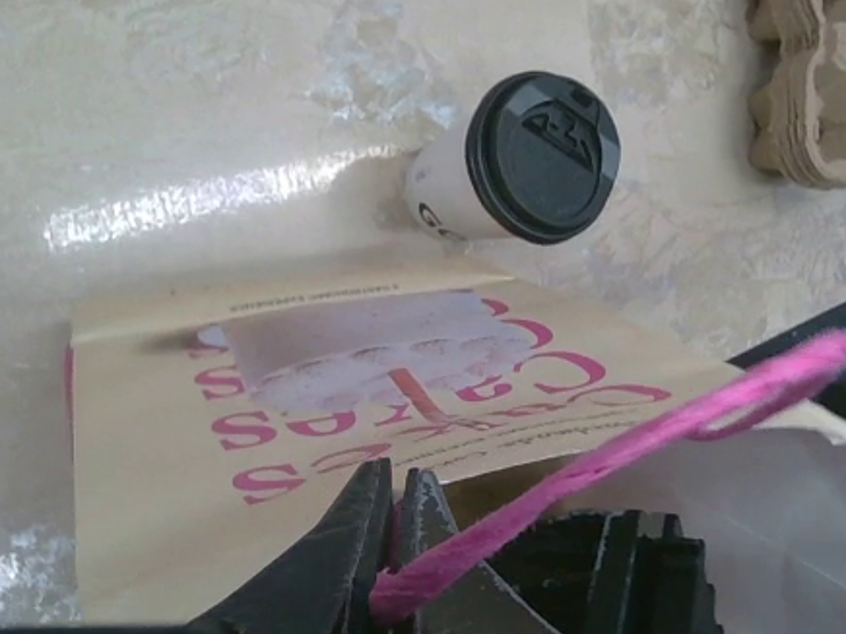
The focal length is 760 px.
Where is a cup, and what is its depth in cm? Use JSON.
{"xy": [528, 167], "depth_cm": 38.7}
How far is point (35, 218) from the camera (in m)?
0.38
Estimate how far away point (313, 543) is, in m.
0.10
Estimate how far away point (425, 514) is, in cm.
10.8
